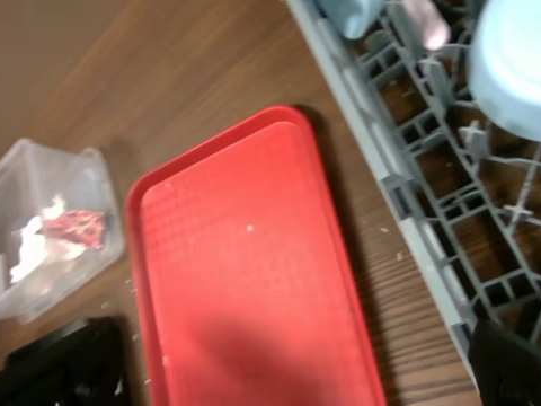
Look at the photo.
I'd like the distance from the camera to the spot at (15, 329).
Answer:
27.6 inches.
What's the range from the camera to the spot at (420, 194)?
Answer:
11.6 inches.
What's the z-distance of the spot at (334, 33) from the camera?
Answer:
12.2 inches.
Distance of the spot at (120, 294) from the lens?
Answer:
21.0 inches.
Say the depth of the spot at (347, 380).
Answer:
13.0 inches.
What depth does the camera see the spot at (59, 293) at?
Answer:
24.0 inches.
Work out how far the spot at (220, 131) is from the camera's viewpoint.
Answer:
17.6 inches.
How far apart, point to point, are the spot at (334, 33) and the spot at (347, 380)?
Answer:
12.2 inches.
